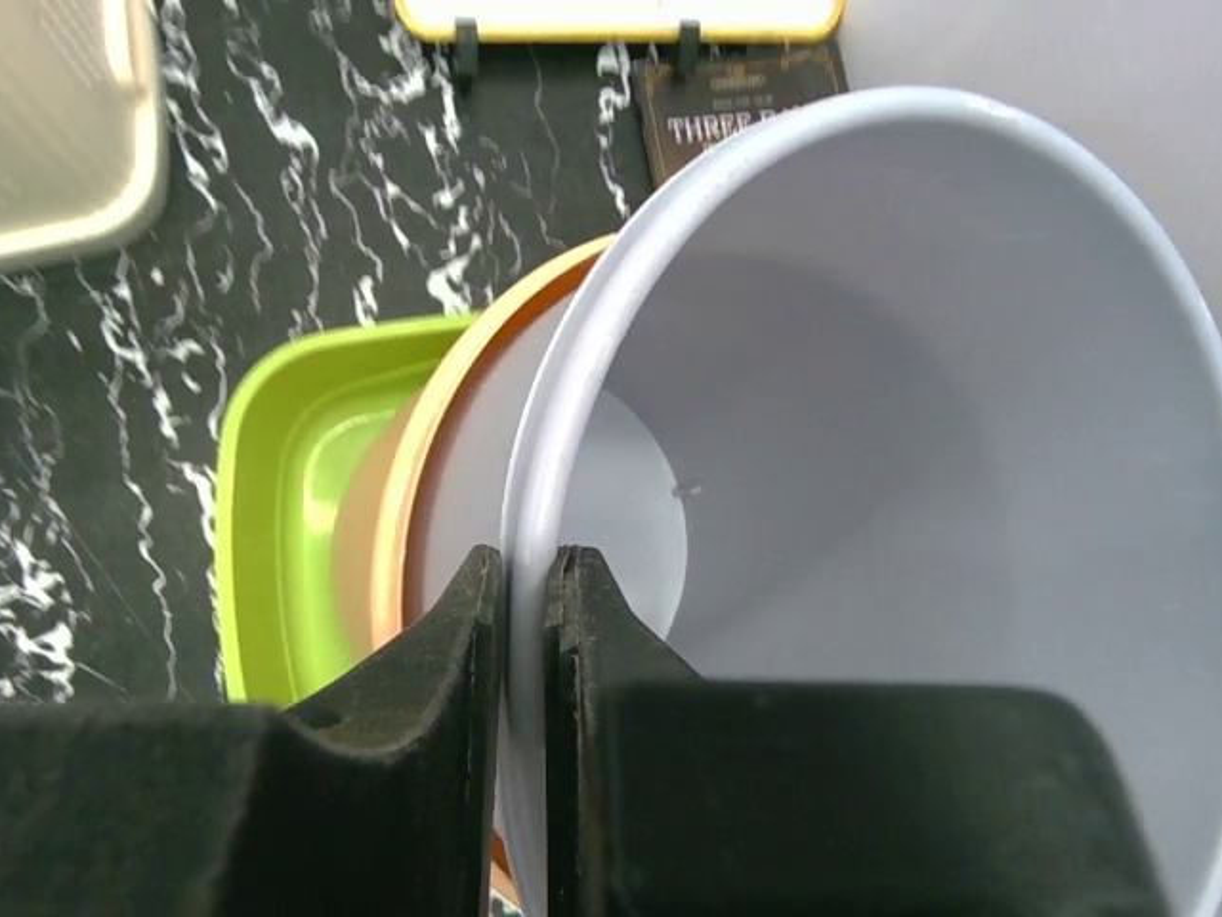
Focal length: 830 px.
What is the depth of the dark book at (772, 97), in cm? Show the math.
Actual size ≈ 14.8 cm
Edge pixels: (643, 124), (846, 83)
Size in pixels = √((846 − 643)² + (124 − 83)²) = 207 px
Distance = focal length × actual size ÷ size in pixels = 830 × 14.8 ÷ 207 = 59.3 cm
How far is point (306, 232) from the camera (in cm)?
51.2
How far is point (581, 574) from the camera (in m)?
0.12
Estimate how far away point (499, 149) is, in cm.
54.1
